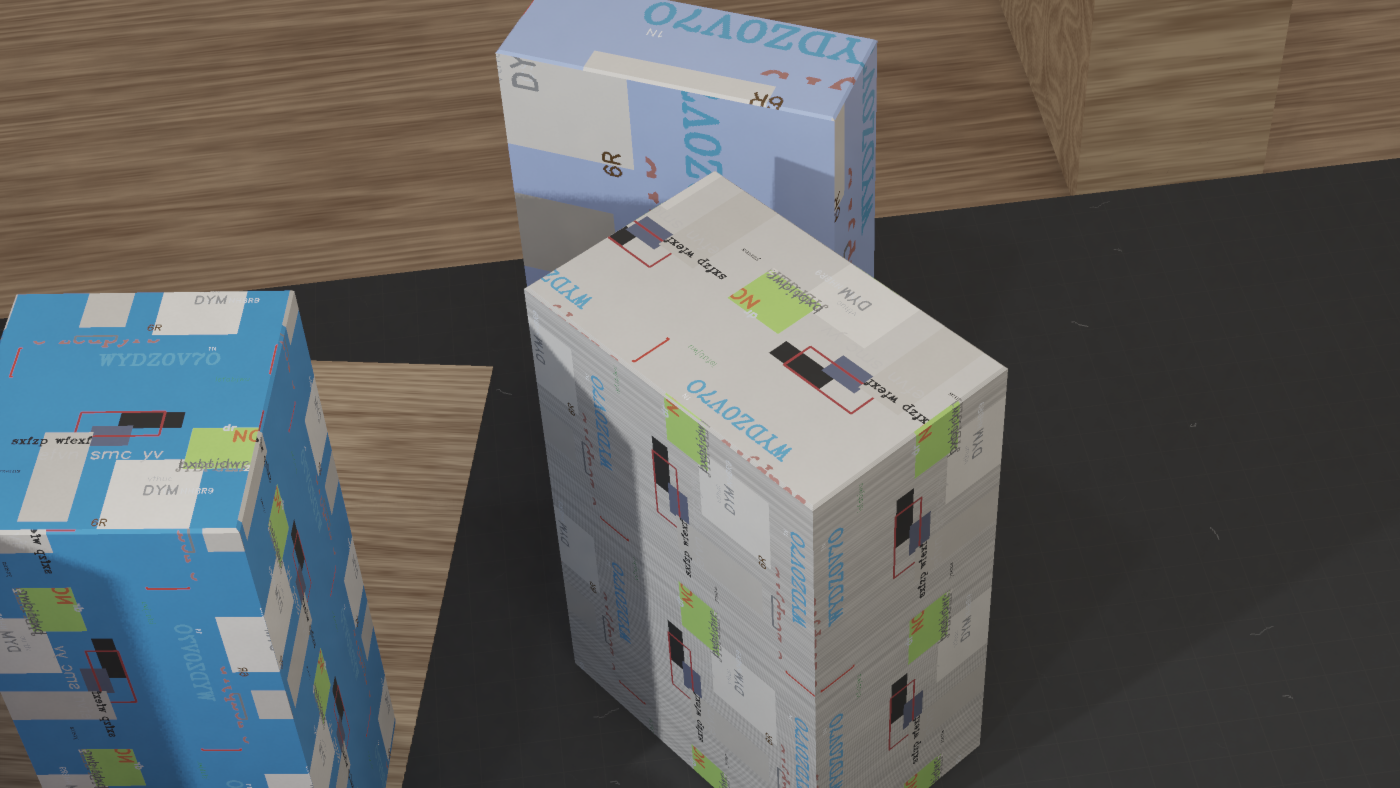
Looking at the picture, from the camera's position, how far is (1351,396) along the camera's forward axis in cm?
75.0

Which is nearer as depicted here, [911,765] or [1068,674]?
[911,765]

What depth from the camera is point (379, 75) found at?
1.980 metres

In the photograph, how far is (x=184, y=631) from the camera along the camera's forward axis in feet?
1.701

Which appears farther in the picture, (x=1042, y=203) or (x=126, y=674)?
(x=1042, y=203)

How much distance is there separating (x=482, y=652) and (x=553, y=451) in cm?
10.3

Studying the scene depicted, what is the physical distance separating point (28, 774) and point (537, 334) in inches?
8.60

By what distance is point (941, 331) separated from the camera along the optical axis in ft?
1.823

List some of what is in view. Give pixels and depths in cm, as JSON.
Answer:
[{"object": "box", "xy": [769, 497], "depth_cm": 53.0}]

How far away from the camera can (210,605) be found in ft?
1.677

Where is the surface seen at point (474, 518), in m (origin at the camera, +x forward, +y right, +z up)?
(0.729, -0.073, -0.040)

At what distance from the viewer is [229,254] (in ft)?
5.978

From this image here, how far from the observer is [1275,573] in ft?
2.292

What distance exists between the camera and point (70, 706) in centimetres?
54.0

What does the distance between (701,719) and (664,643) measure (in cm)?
2.6

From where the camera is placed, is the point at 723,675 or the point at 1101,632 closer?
the point at 723,675

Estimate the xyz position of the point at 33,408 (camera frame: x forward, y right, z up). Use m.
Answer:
(0.522, -0.154, -0.003)

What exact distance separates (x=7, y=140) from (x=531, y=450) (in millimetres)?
1328
